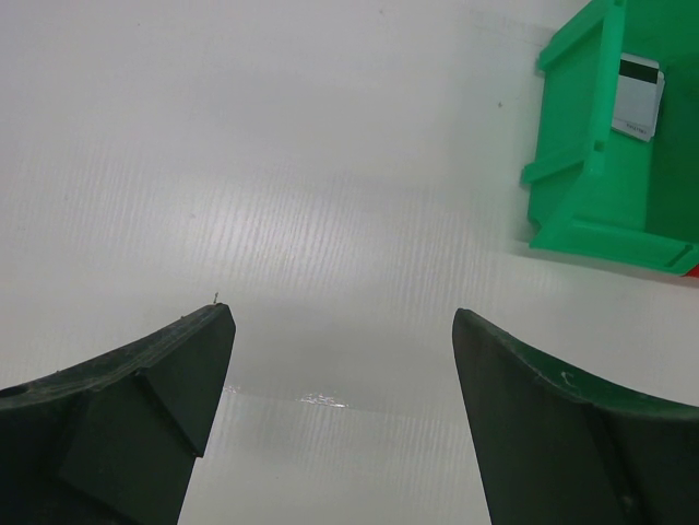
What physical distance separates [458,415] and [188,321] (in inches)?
9.27

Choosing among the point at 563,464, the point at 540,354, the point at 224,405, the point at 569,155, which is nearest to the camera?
the point at 563,464

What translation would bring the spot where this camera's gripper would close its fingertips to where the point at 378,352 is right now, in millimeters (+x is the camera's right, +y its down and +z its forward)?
(21, 43, 146)

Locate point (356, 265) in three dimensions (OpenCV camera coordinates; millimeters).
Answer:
(2, -1, 296)

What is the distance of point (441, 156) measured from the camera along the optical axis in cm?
31.0

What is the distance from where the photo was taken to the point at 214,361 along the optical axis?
5.13 inches

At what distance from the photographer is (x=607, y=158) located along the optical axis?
32.4 cm

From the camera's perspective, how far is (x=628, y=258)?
29.3 cm

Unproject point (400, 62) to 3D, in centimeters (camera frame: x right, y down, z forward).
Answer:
(3.3, -14.8, 30.9)

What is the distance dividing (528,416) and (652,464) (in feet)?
0.10

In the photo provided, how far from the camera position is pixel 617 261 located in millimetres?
329

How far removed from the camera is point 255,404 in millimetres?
281

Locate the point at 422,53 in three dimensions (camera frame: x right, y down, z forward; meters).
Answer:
(0.050, -0.157, 0.312)

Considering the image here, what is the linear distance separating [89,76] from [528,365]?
31.6 cm

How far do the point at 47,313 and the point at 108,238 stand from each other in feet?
0.19

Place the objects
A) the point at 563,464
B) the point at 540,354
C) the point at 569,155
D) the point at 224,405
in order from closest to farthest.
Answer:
1. the point at 563,464
2. the point at 540,354
3. the point at 569,155
4. the point at 224,405

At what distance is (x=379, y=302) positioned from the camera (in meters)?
0.30

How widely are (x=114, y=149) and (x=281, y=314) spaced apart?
153 mm

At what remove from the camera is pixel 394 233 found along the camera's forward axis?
30.2 cm

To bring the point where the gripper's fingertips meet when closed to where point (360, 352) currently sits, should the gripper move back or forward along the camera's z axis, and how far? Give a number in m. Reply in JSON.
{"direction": "forward", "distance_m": 0.145}

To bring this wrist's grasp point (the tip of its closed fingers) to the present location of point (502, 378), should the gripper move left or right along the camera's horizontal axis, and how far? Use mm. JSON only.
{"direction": "right", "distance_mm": 38}

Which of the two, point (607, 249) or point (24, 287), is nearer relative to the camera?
point (24, 287)

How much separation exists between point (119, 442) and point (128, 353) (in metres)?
0.02

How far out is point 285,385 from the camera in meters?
0.28

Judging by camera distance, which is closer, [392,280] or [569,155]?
[569,155]

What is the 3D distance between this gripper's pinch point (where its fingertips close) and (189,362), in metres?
0.06

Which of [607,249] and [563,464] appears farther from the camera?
[607,249]
